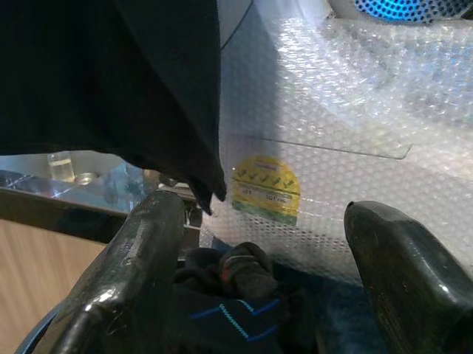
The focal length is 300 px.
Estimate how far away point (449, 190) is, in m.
0.27
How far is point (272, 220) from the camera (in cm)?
35.6
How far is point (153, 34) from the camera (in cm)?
15.7
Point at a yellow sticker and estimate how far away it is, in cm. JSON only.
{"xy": [264, 187], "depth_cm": 33.9}
